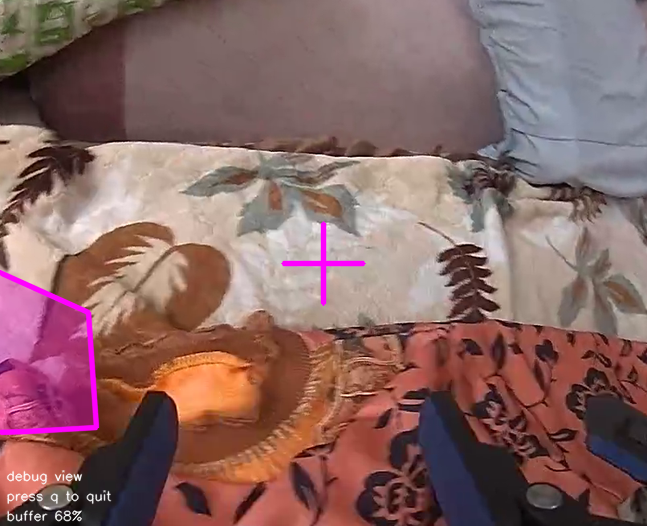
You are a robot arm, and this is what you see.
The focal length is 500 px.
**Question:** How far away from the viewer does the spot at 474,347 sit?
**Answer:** 364 mm.

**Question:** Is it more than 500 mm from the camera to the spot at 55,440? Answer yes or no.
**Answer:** No.

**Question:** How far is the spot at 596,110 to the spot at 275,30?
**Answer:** 375 mm.

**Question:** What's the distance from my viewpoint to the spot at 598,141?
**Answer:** 498 mm.

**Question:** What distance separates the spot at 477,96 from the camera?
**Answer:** 564 mm.

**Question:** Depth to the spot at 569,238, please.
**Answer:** 528 mm.

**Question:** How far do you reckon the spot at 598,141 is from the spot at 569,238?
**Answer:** 120 mm.

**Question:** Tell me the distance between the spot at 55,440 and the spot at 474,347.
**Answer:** 296 mm.

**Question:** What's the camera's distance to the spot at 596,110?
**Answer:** 496 mm.

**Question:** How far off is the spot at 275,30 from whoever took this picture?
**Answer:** 462 mm.

